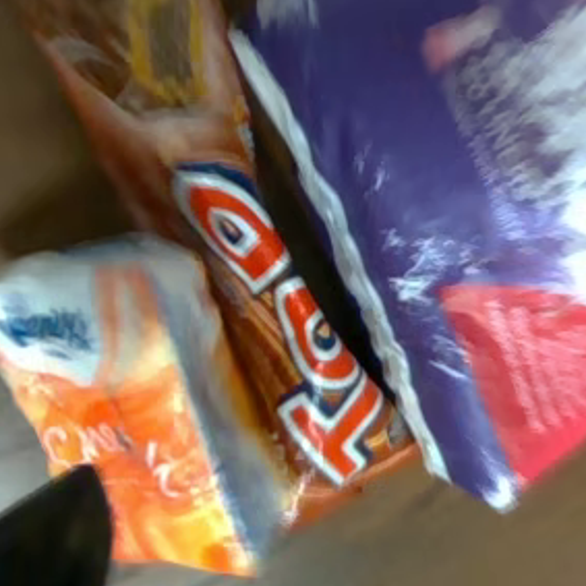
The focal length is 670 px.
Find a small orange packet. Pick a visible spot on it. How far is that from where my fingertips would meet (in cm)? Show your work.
Where the fingertips would meet: at (381, 513), depth ≈ 9.5 cm
Small orange packet: at (92, 321), depth ≈ 14.5 cm
Ahead = object depth - fingertip depth = 14.5 - 9.5 = 5.0 cm
Right of the fingertips ≈ -6.3 cm
Down from the fingertips ≈ -2.3 cm
Total distance = sqrt(ahead^2 + right^2 + down^2) = sqrt(5.0^2 + (-6.3)^2 + (-2.3)^2) = 8.4 cm
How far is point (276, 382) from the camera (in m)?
0.166
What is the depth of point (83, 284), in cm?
14.5
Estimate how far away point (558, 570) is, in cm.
24.9
